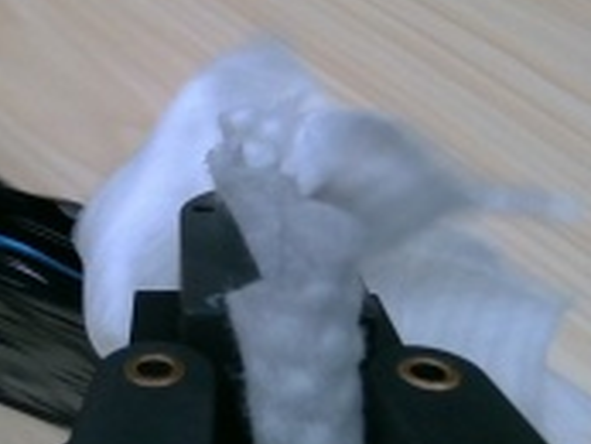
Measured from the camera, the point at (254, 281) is 8.3cm away.
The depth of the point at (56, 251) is 12.1cm.
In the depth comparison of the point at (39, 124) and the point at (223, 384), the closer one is the point at (223, 384).
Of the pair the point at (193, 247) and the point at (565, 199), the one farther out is the point at (565, 199).
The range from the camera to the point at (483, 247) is 21.4cm.
